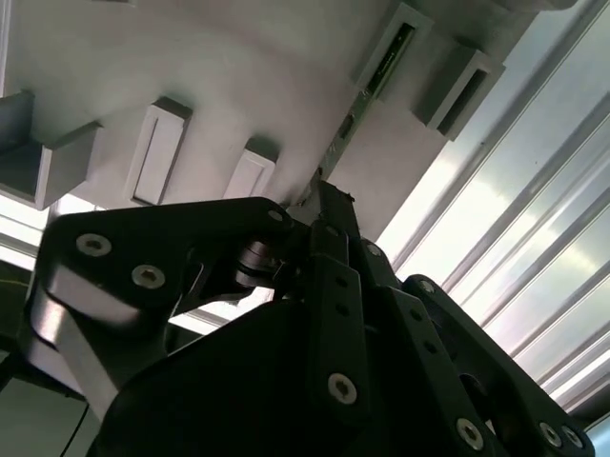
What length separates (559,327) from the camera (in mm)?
260

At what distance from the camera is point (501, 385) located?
3.68 inches

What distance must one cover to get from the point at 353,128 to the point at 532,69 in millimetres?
92

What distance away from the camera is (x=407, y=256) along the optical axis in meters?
0.234

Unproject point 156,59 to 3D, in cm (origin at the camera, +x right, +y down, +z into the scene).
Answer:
(-6.8, -7.7, 17.3)

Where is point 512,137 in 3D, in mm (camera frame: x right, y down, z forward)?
(109, -46, 196)

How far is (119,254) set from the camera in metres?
0.075

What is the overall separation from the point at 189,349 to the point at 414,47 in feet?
0.457

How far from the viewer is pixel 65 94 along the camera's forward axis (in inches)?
7.21

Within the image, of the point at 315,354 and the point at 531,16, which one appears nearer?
the point at 315,354

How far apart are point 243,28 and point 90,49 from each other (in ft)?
0.237

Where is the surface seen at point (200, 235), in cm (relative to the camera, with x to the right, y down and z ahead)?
(-2.5, 0.2, 9.3)

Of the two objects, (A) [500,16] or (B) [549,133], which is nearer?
(A) [500,16]

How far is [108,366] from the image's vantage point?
66 mm

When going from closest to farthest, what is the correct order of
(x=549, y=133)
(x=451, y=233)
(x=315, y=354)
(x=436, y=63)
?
(x=315, y=354) → (x=436, y=63) → (x=549, y=133) → (x=451, y=233)

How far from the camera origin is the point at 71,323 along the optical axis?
0.070 meters

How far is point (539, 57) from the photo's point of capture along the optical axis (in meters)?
0.176

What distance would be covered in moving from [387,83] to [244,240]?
0.096 m

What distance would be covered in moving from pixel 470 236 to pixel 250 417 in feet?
0.650

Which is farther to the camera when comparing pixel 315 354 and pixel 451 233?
pixel 451 233

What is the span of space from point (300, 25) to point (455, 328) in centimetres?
13.9

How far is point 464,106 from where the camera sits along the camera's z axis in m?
0.159

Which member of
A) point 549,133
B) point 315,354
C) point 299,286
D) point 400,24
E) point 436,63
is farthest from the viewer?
point 549,133
